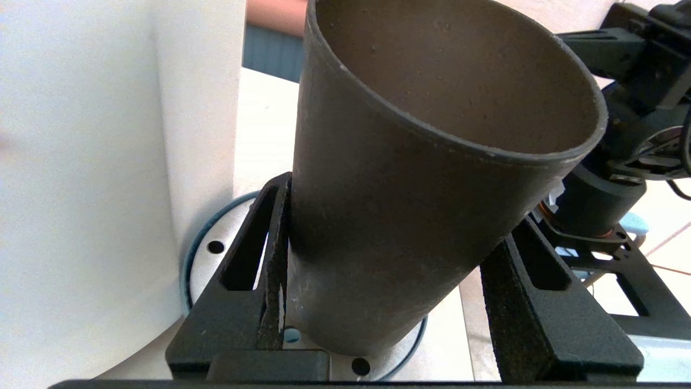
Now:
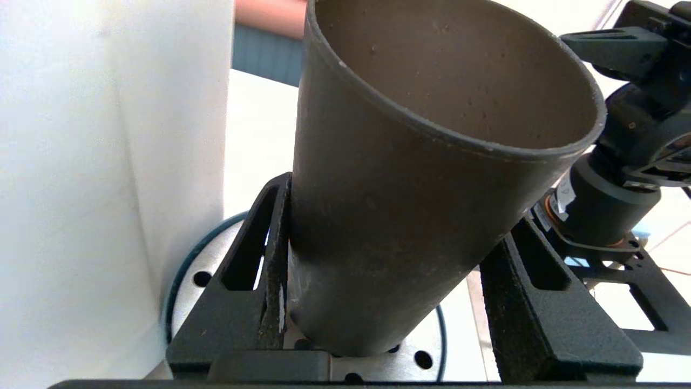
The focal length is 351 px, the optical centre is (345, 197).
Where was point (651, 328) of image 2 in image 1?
[634, 314]
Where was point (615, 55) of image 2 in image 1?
[598, 55]
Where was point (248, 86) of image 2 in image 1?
[256, 83]
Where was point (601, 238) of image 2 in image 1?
[589, 229]
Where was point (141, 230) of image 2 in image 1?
[169, 198]
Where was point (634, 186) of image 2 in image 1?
[620, 179]
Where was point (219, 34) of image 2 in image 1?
[233, 36]
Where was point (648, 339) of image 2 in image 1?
[629, 324]
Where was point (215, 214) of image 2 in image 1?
[226, 194]
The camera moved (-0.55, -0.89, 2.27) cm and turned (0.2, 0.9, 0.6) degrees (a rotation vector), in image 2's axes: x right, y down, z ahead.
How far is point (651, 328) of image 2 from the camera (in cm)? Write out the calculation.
Match in image 1: (634, 314)
Lens distortion: small
Corrected for the turn = (634, 314) rotated by (-0.2, -0.9, -0.6) degrees = (626, 311)
Shift in x = 626 − 651 = -25 px
Pixels from centre = 626 − 345 = 281 px
Depth = (focal length × move right − pixels from centre × move ahead) / shift = (351 × (-0.55) − 281 × 2.27) / (-25) = (-193.05 − 637.87) / (-25) = -830.92 / (-25) = 33.2 cm
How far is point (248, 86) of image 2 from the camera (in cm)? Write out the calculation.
Match in image 1: (256, 83)
Lens distortion: small
Corrected for the turn = (256, 83) rotated by (-0.2, -0.9, -0.6) degrees = (249, 85)
Shift in x = 249 − 248 = 1 px, too small to triangulate
Estimated depth ≈ 41.2 cm
